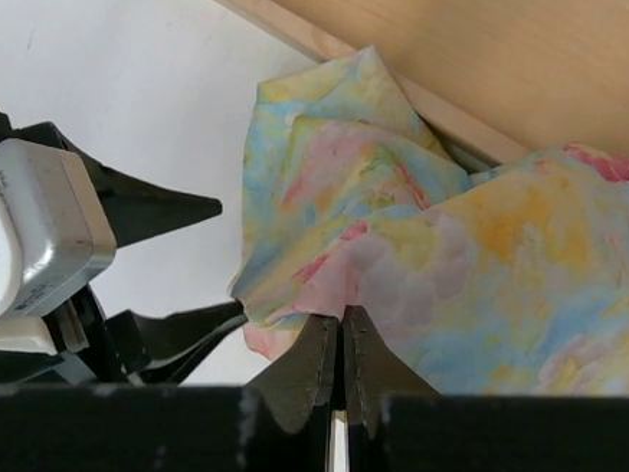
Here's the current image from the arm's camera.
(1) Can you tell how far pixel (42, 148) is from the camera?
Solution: 18.0 centimetres
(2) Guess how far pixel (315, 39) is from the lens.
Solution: 41.5 centimetres
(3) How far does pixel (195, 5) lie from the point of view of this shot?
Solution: 50.3 centimetres
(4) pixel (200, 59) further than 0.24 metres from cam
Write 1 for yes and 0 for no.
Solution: 1
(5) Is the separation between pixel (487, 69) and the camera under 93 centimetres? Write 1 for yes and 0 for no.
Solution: 1
